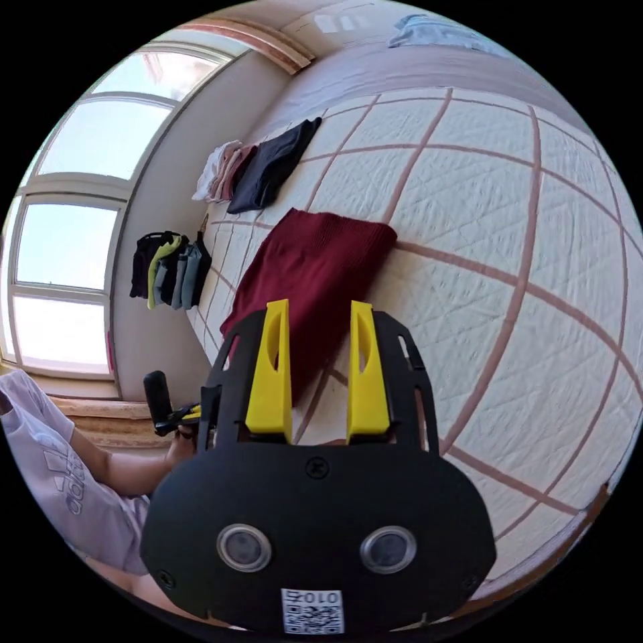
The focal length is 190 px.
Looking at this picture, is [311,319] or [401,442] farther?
[311,319]

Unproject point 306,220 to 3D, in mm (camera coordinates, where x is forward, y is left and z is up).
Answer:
(260, 23, 166)

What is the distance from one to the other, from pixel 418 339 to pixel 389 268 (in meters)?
0.087

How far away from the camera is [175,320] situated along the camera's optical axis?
99.4 cm

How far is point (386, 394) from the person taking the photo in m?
0.070

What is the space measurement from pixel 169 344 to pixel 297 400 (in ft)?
4.136

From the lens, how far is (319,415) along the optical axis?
24.1cm

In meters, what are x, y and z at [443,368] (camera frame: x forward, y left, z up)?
(0.157, -0.119, -0.039)

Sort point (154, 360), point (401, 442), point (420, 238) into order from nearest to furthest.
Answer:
point (401, 442)
point (420, 238)
point (154, 360)

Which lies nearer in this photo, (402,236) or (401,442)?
(401,442)

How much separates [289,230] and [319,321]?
0.179 meters

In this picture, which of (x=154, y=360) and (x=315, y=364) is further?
(x=154, y=360)

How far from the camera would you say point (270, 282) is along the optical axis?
30.2cm

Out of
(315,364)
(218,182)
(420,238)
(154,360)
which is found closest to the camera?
(420,238)

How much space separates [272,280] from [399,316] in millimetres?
208

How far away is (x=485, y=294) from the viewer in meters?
0.135

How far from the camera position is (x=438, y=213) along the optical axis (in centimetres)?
16.2

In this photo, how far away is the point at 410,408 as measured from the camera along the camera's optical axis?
6.4cm

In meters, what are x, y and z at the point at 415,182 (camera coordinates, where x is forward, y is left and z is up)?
(0.177, -0.120, 0.184)

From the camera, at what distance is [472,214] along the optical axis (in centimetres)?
13.8

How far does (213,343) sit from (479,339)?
1.992 ft

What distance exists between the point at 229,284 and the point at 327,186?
35.1cm

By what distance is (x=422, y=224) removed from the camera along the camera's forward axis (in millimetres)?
174
